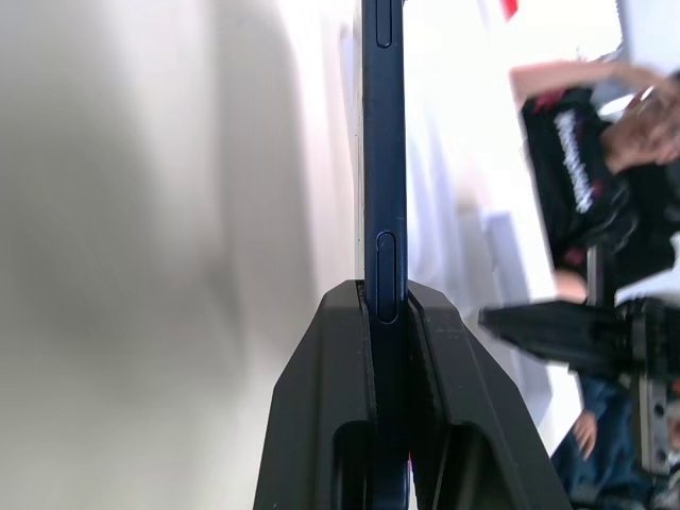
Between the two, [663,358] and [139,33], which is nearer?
[139,33]

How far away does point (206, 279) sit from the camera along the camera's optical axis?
0.14 metres

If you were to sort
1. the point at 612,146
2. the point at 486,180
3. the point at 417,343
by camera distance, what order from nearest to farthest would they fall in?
1. the point at 417,343
2. the point at 486,180
3. the point at 612,146

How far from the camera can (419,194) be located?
11.07 inches

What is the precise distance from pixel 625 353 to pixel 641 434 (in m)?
0.04

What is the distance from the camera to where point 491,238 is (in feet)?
1.29

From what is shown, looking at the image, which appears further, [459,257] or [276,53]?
[459,257]

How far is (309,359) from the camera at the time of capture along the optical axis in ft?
0.23

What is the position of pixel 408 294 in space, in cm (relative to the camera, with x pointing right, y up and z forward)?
(1.4, -0.8, 8.6)

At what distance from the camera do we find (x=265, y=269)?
0.16 m

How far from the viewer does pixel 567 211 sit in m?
0.97

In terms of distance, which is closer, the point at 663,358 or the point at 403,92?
the point at 403,92

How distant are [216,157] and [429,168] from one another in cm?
19.2

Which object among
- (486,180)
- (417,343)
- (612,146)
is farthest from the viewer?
(612,146)

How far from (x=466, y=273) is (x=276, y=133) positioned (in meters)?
0.20

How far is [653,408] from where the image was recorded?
0.626ft

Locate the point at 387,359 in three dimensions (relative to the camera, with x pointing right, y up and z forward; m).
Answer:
(0.009, -0.019, 0.079)

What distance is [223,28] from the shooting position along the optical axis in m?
0.17

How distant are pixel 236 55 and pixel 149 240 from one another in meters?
0.09

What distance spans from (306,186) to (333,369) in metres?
0.14

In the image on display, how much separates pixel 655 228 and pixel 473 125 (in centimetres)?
84.4

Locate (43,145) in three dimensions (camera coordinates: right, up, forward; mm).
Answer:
(-77, 29, 107)

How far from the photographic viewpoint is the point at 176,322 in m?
0.13
